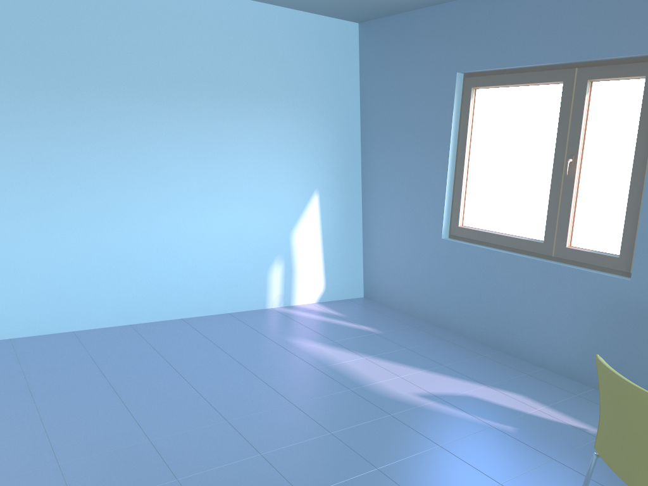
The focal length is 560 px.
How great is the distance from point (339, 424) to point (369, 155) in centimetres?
285

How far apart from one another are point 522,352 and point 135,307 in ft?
9.17

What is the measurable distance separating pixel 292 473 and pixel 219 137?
9.13 ft

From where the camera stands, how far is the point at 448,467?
2508 millimetres

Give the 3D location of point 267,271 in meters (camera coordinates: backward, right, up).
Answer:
(-4.69, -0.47, -0.24)

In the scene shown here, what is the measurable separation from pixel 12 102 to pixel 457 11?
10.3 feet

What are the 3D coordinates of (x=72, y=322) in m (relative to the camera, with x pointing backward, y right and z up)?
(-3.94, -1.77, -0.56)

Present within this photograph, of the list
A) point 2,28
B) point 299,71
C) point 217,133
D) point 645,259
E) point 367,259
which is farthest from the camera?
point 367,259

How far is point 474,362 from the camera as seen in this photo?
3.78 m

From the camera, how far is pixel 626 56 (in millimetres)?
3209

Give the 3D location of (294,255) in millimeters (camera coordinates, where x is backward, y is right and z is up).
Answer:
(-4824, -253, -112)

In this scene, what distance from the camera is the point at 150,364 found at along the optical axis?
11.4ft

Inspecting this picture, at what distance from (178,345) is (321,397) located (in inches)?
47.0

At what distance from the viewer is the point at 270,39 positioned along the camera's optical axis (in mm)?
4613

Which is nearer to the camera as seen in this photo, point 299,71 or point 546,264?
point 546,264

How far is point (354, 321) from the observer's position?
452 centimetres

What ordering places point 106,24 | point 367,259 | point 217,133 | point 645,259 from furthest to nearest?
point 367,259
point 217,133
point 106,24
point 645,259

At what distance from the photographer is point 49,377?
320 cm

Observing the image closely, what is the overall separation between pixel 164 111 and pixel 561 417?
3307 mm

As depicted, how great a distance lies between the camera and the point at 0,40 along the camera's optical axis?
353 cm

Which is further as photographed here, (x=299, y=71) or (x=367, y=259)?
(x=367, y=259)

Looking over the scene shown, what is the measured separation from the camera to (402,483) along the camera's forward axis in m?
2.37

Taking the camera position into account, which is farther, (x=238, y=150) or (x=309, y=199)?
(x=309, y=199)
